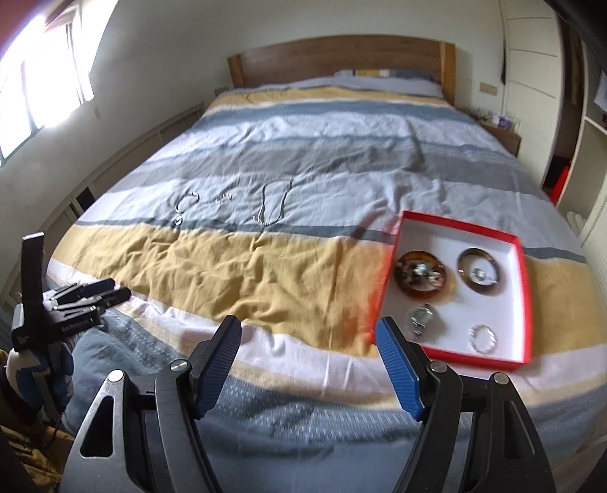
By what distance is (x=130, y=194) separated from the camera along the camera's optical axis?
2.114 ft

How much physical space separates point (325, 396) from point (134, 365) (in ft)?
0.877

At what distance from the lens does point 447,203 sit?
0.376 metres

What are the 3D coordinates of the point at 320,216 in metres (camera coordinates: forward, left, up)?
(0.402, -0.020, 0.073)

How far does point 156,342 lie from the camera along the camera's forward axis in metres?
0.262

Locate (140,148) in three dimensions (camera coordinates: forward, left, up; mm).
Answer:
(1332, 1312, 862)

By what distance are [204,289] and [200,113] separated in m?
2.341

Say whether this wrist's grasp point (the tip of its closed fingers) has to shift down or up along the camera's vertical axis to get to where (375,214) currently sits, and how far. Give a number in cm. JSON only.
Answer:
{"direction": "up", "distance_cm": 11.2}

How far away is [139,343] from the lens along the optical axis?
0.840ft

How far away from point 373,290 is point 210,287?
0.231m

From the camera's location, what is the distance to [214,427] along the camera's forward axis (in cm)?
19.2

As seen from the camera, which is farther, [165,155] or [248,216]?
[165,155]

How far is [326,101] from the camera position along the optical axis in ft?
3.593

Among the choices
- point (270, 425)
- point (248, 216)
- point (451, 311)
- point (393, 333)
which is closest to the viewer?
point (393, 333)

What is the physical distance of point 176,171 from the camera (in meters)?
0.679

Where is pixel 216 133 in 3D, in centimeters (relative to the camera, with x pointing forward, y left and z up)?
(96.0, 44.7, 61.0)

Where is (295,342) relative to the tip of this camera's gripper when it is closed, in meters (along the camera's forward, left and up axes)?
(0.126, 0.016, -0.059)

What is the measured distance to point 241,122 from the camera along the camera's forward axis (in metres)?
1.016

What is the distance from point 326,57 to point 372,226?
175.3 centimetres

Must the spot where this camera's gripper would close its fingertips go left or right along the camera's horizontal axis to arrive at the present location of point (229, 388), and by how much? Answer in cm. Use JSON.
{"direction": "left", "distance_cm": 9.1}

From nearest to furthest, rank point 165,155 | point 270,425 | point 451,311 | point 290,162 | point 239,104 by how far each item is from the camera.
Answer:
point 270,425, point 451,311, point 290,162, point 165,155, point 239,104

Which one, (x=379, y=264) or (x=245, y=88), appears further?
(x=245, y=88)

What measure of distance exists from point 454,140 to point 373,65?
1.244 metres

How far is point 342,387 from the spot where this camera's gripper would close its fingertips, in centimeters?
12.9

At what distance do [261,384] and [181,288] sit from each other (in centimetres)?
20.2

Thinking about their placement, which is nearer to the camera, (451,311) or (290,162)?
(451,311)

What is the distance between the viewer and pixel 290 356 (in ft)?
0.802
